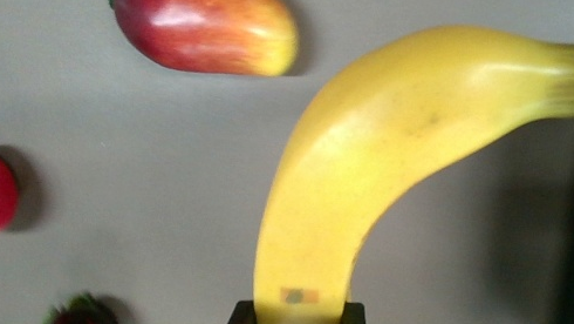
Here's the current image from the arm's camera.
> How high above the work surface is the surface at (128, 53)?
It's 0 millimetres up.
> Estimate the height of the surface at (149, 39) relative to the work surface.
It's 52 millimetres up.
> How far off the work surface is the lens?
The camera is at 320 millimetres.
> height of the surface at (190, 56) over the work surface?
It's 49 millimetres up.
